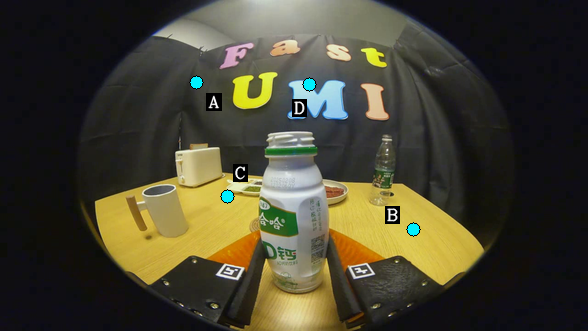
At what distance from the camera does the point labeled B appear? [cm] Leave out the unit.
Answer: 24
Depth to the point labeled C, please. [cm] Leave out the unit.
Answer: 45
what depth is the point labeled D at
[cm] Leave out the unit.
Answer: 77
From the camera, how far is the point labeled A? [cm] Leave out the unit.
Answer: 84
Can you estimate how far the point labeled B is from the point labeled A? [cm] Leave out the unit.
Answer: 163
